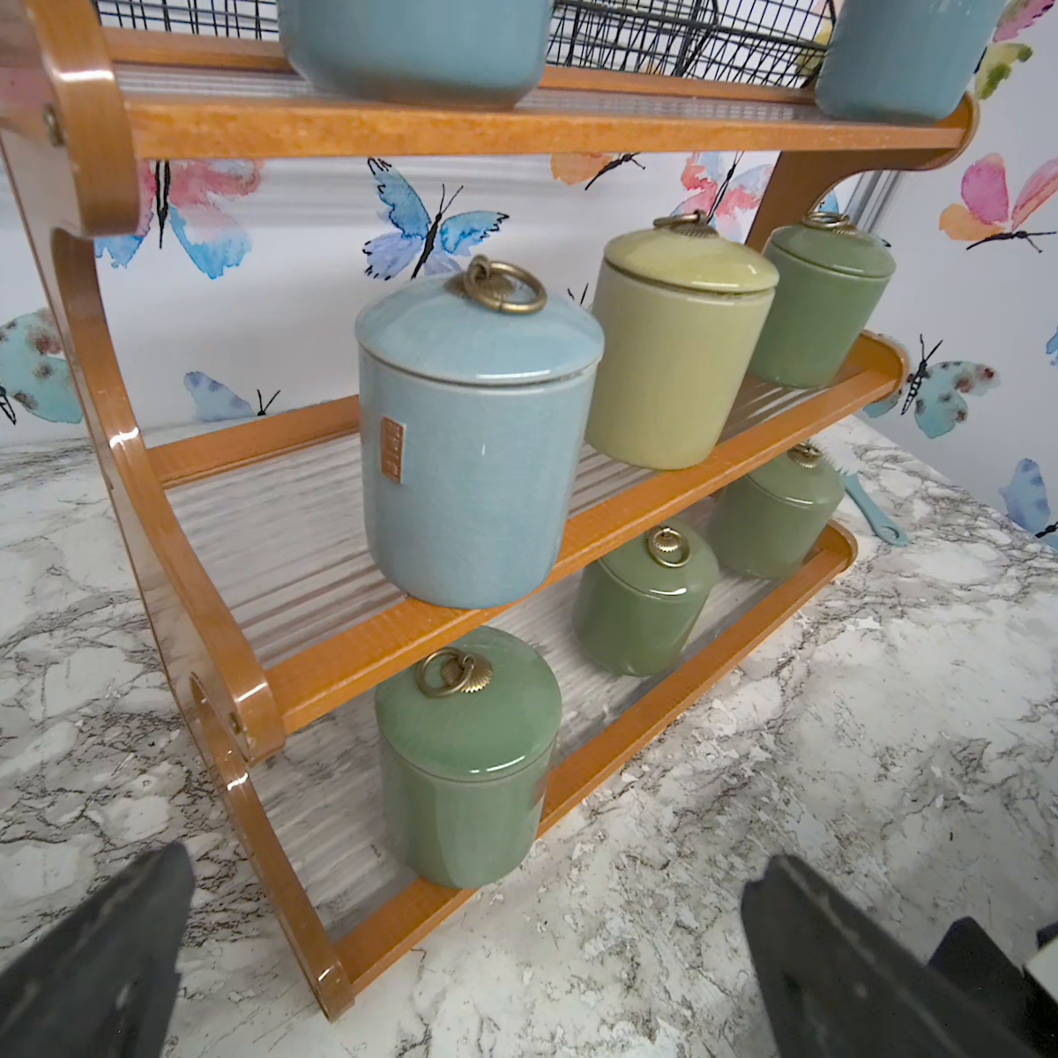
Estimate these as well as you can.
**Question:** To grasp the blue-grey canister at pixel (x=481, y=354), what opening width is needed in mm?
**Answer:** Somewhere near 70 mm.

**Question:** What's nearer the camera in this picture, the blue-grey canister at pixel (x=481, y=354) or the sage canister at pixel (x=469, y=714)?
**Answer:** The blue-grey canister is in front.

